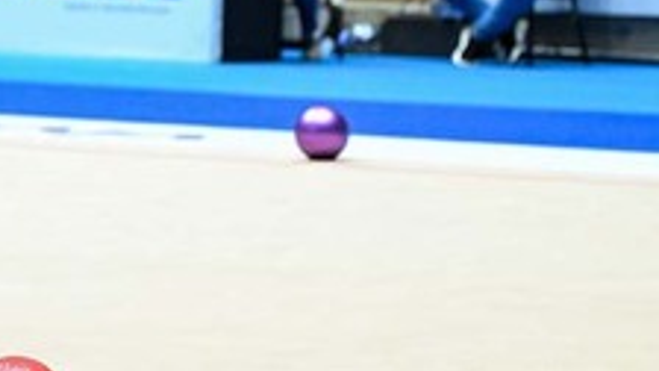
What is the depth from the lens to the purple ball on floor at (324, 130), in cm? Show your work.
Edge pixels: (321, 104), (321, 162)
Actual size parallel to the image plane ≈ 21.9 cm
Apparent size = 162 − 104 = 58 px
Focal length ≈ 2880 px
Depth = focal length × actual size / apparent size = 2880 × 21.9 / 58 = 1087.4 cm
